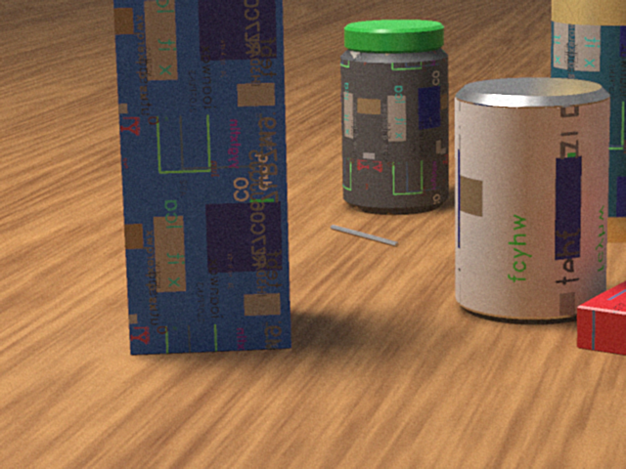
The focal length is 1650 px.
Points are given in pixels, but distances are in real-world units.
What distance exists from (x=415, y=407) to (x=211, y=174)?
0.14 metres

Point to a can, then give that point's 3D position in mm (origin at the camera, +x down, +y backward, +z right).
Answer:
[530,198], at (-17, -770, 102)

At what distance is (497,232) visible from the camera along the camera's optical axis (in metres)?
0.78

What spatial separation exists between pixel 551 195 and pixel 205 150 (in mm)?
164

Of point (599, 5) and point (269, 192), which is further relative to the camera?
point (599, 5)

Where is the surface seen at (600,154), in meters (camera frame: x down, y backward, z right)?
(-0.038, -0.779, 0.136)

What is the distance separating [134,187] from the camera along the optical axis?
734 mm

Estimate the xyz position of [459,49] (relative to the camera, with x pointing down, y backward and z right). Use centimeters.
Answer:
(-21.5, -190.9, 16.9)

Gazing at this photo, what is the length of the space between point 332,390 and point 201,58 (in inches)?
6.17

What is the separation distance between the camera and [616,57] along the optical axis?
0.93 metres

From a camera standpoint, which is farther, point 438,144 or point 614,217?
point 438,144

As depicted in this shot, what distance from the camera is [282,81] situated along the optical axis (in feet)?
2.39

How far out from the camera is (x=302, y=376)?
71.6cm

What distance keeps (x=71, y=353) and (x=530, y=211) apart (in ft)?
0.73

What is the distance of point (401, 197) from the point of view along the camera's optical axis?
1026 millimetres

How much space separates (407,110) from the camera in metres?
1.01

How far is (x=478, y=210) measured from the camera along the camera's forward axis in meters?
0.78
